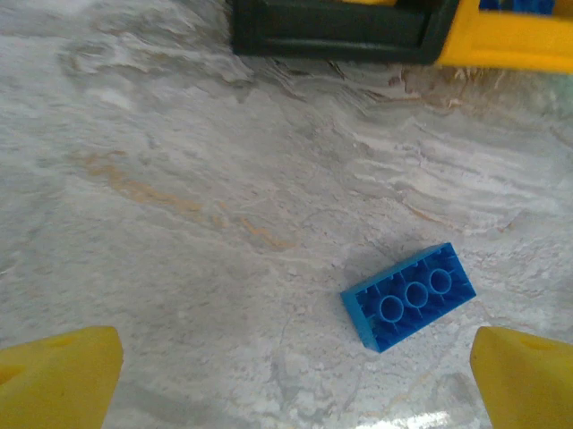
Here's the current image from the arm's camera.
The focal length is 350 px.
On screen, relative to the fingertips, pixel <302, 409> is lower.
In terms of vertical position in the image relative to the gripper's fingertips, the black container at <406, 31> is further up.
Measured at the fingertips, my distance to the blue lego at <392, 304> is 10.3 cm.
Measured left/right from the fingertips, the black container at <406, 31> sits 6.1 cm to the right.
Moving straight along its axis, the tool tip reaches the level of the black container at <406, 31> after 14.9 cm.
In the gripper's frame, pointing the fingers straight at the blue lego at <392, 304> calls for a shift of 5.0 cm to the right and 4.8 cm down.
